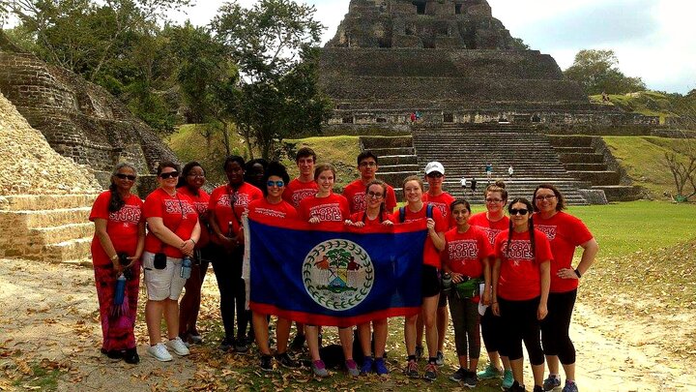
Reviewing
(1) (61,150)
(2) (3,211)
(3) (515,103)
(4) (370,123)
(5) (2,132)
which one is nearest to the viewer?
(2) (3,211)

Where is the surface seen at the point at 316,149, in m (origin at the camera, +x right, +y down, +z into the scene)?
(-1.51, -2.23, 27.58)

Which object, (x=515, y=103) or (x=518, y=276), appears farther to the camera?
(x=515, y=103)

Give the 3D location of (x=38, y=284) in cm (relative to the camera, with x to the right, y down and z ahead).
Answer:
(-419, 119, 775)

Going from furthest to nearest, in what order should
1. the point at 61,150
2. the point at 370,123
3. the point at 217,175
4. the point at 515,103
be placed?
the point at 515,103, the point at 370,123, the point at 217,175, the point at 61,150

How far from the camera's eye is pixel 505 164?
27.6 m

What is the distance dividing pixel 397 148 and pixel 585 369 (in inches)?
902

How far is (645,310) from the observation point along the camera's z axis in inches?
327

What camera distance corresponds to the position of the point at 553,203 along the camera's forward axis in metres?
4.95

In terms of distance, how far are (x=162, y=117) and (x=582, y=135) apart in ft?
73.7

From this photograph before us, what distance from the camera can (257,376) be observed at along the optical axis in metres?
5.04

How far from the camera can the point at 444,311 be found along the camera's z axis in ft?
18.4

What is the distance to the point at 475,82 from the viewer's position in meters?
39.9

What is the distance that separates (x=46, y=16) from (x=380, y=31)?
25201 millimetres

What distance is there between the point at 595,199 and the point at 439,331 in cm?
2112

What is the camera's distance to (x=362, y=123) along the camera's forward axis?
31219 millimetres

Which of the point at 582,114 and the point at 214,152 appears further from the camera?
the point at 582,114

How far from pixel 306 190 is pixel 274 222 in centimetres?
58

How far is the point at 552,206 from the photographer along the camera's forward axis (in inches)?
195

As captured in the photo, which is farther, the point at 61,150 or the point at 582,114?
the point at 582,114

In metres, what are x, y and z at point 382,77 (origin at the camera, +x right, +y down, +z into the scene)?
(2.35, -8.08, 39.25)

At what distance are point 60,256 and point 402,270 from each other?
6.71 metres

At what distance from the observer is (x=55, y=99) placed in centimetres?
1641
